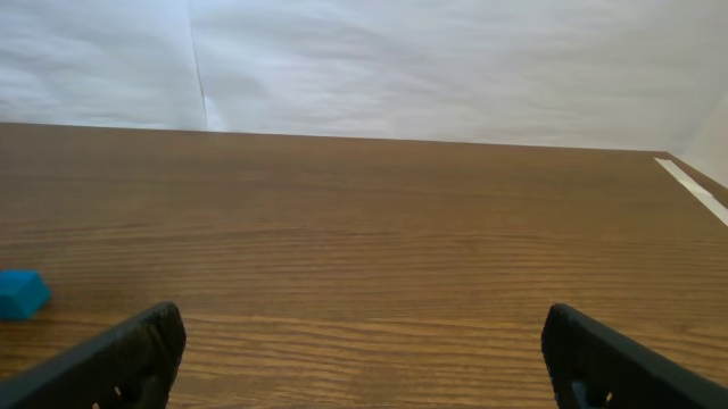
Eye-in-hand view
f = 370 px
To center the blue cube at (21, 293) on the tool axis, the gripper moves 268 millimeters left and 121 millimeters down.
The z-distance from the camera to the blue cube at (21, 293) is 287 millimeters.
